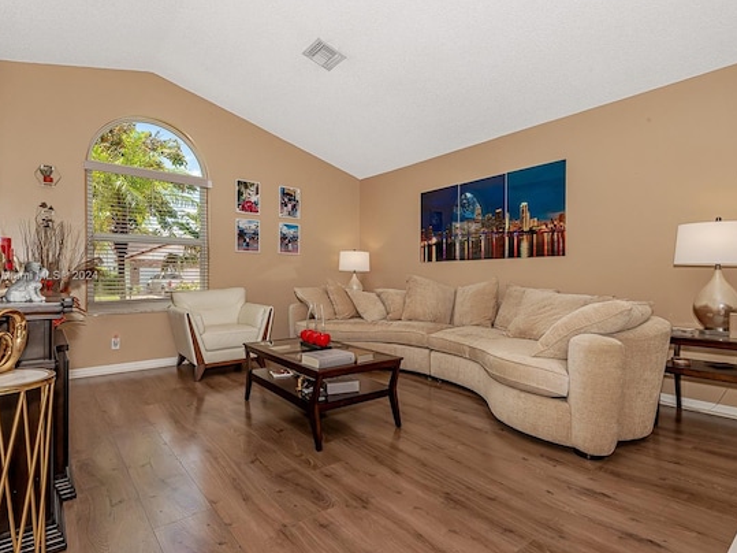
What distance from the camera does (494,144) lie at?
170 inches

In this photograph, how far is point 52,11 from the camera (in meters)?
3.08

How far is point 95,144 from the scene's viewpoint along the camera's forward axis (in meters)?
4.05

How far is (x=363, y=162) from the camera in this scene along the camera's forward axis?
551cm

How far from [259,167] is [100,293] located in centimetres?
224

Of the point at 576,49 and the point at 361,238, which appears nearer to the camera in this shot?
the point at 576,49

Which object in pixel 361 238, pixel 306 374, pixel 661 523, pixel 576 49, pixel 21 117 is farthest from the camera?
pixel 361 238

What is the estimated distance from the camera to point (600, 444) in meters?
2.23

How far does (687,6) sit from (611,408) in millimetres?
2431

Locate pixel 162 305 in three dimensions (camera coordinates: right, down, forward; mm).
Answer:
(-2230, 315, 4400)

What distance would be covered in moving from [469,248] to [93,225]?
3891 millimetres

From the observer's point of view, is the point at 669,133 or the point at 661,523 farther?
the point at 669,133

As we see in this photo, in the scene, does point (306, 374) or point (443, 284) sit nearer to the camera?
point (306, 374)

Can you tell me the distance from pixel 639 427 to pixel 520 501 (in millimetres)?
1112

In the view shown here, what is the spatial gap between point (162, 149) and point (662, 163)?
15.4ft

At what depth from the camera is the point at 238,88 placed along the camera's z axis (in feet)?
14.2

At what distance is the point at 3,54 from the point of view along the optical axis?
350 cm

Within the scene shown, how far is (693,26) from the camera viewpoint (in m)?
2.65

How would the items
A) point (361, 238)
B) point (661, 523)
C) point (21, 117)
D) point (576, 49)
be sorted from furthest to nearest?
point (361, 238)
point (21, 117)
point (576, 49)
point (661, 523)

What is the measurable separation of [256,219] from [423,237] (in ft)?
6.79

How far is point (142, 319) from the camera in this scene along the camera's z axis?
4261mm

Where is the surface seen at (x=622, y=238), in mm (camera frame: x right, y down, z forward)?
(2076, -309, 3405)

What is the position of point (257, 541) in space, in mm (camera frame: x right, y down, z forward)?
(-416, 992, 1537)
